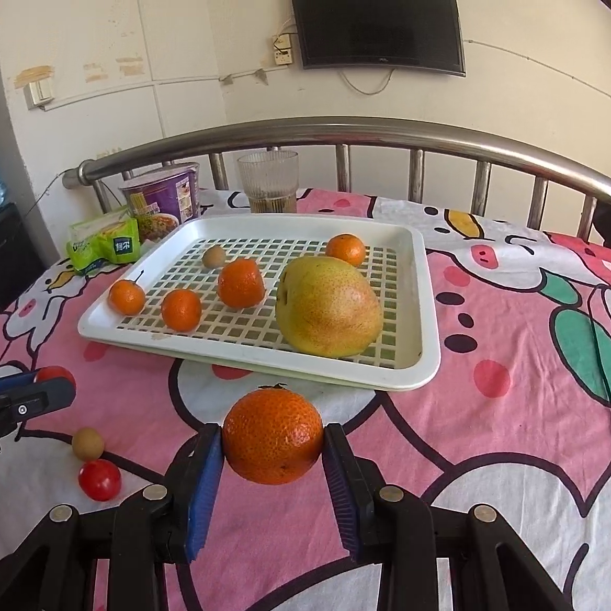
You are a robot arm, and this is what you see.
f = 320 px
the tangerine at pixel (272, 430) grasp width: 0.036 m
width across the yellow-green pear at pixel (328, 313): 0.072 m
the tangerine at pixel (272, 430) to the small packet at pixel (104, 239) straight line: 0.416 m
